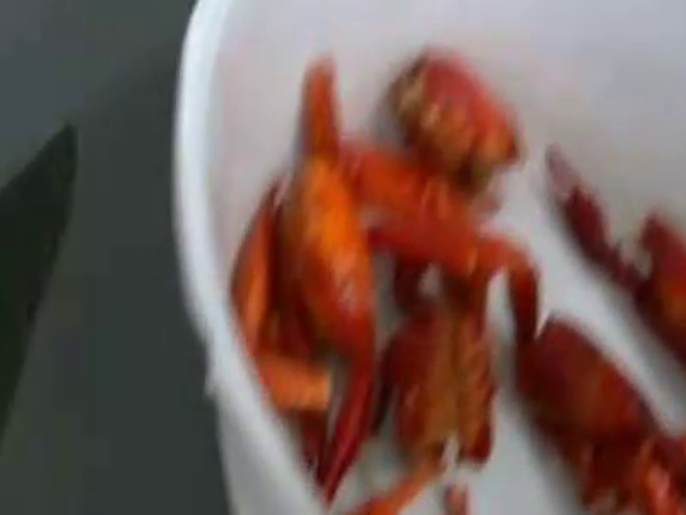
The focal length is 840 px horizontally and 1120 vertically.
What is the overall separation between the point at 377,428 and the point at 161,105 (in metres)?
0.13

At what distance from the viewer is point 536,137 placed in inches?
13.57

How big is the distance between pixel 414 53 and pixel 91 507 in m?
0.17

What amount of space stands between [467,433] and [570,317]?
0.264 ft

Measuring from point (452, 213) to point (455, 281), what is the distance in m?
0.02

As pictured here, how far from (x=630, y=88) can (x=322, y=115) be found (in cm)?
12.4

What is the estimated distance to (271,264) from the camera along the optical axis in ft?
0.92

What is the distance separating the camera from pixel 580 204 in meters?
0.34

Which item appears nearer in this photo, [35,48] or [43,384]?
[43,384]

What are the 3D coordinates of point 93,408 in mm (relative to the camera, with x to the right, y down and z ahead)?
(-77, 34, 258)

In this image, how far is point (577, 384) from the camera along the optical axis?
282 millimetres

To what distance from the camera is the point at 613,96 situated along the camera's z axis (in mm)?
329

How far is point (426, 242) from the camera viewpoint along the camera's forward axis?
0.28 metres

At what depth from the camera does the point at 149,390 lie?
0.868 ft

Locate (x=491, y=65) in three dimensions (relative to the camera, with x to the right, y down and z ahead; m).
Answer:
(0.059, -0.058, 0.333)

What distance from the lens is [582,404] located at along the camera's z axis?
280 millimetres

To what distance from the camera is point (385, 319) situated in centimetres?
28.8

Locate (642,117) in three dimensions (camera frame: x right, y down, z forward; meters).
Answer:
(0.117, -0.042, 0.328)

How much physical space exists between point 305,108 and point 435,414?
0.10 metres
